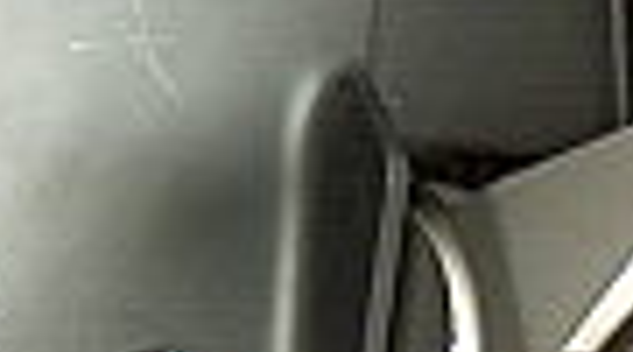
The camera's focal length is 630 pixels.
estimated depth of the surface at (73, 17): 271 mm.
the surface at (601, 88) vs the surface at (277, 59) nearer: The surface at (277, 59).
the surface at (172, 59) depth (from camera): 287 mm.
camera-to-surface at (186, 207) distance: 291 mm.
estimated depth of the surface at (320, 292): 303 mm.
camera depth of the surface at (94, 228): 277 mm.
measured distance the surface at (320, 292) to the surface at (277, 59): 113 mm.
